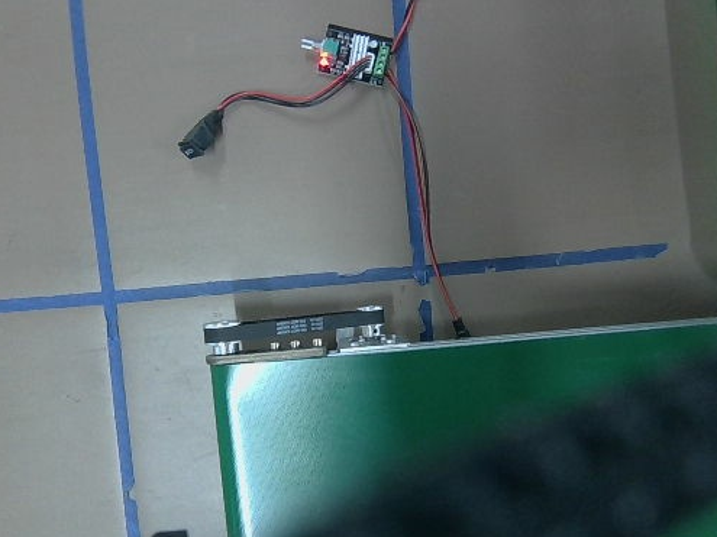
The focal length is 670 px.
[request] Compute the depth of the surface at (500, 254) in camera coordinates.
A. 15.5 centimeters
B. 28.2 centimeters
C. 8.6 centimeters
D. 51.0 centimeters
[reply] D. 51.0 centimeters
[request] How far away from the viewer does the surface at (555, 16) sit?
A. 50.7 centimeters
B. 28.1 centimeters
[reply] A. 50.7 centimeters
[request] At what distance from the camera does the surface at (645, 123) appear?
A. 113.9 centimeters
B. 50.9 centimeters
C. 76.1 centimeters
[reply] B. 50.9 centimeters
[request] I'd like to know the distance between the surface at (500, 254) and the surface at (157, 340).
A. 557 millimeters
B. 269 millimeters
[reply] B. 269 millimeters
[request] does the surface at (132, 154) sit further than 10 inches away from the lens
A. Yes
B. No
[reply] A. Yes
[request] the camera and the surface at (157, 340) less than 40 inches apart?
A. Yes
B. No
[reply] A. Yes
